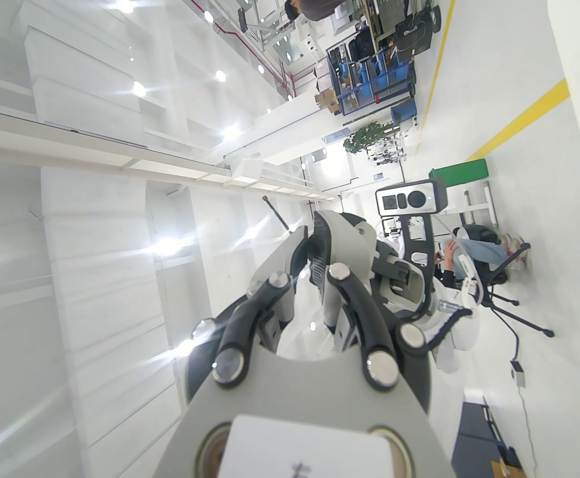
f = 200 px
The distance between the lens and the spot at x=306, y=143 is 541 cm.
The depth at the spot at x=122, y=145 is 331 cm.
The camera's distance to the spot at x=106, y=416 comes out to 291 cm.
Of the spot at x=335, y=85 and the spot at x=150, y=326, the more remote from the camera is the spot at x=335, y=85.
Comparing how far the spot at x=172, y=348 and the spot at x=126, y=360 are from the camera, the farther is the spot at x=172, y=348.
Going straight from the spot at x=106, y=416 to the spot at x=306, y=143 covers 625 cm.
